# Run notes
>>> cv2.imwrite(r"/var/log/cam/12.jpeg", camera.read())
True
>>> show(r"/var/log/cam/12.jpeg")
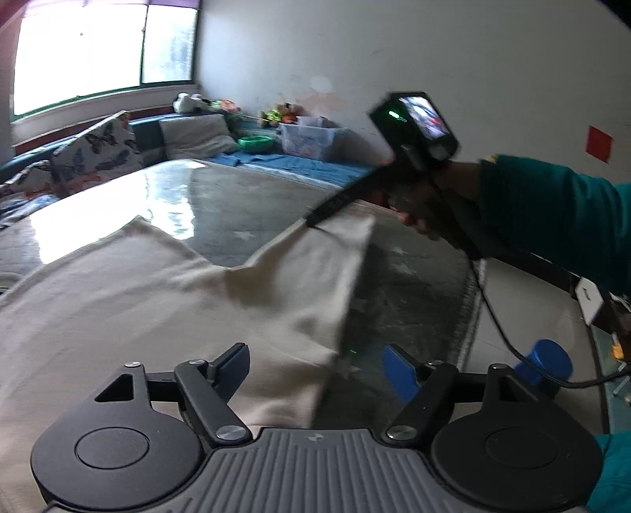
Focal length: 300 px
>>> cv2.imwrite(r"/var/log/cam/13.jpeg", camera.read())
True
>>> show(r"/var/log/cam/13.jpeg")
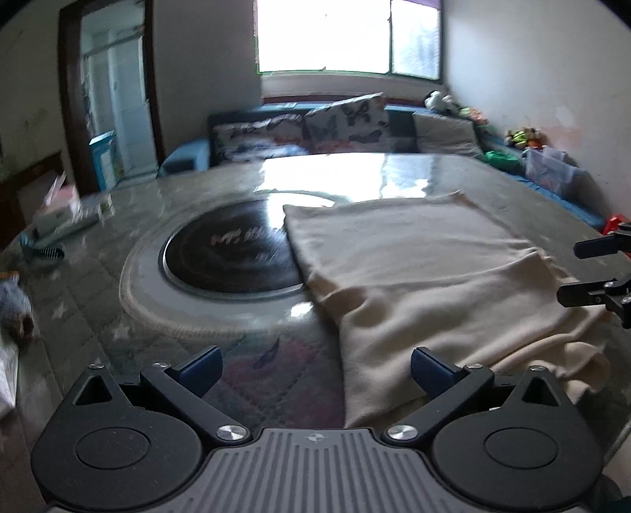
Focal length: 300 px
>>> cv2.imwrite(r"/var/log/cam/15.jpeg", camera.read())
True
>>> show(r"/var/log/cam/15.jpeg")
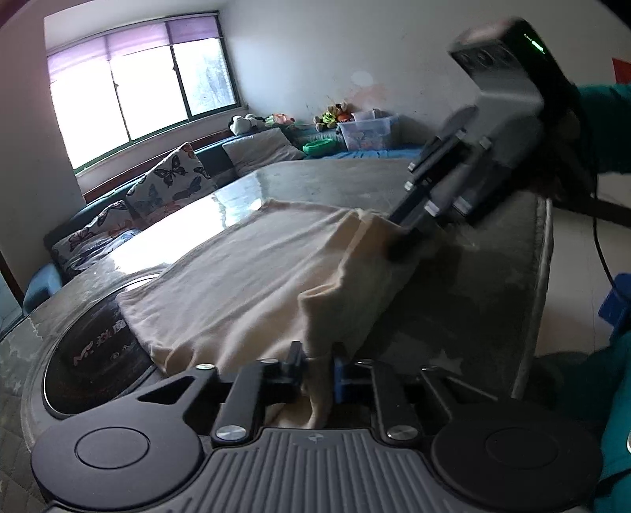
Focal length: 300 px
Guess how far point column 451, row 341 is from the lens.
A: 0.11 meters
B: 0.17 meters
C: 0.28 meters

B: 0.17 meters

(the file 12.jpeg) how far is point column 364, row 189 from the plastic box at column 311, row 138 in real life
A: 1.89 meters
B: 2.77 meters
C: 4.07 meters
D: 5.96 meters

A: 1.89 meters

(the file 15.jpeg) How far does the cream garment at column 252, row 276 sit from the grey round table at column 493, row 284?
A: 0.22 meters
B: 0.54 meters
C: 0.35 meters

A: 0.22 meters

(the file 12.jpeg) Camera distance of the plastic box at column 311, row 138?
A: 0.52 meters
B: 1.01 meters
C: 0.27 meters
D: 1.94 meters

D: 1.94 meters

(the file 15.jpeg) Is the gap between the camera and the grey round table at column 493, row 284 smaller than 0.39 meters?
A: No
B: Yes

B: Yes

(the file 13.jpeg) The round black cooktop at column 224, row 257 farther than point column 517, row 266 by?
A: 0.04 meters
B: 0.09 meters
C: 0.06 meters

C: 0.06 meters

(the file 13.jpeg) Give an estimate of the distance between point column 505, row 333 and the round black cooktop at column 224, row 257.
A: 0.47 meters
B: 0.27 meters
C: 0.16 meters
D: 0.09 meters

B: 0.27 meters

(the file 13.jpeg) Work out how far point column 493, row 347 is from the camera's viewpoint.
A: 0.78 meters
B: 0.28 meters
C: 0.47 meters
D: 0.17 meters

D: 0.17 meters

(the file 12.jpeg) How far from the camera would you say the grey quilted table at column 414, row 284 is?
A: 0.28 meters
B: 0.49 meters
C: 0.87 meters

A: 0.28 meters

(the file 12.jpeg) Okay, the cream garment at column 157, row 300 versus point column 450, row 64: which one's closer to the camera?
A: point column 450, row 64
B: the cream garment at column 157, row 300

B: the cream garment at column 157, row 300

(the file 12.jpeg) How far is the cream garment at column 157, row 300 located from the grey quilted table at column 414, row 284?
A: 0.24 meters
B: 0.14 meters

A: 0.24 meters

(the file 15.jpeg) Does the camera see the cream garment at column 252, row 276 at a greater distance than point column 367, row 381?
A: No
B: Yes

B: Yes

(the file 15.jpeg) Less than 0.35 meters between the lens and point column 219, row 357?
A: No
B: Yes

B: Yes

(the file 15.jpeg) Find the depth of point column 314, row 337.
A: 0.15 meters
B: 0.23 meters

A: 0.15 meters

